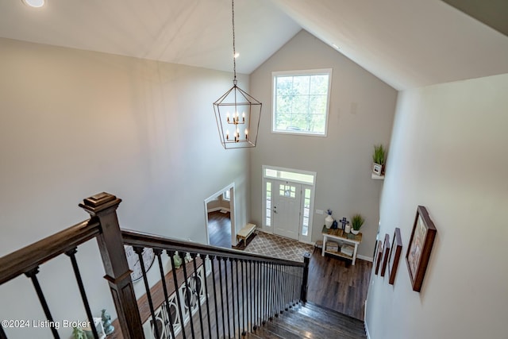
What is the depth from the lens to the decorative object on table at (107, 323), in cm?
312.3
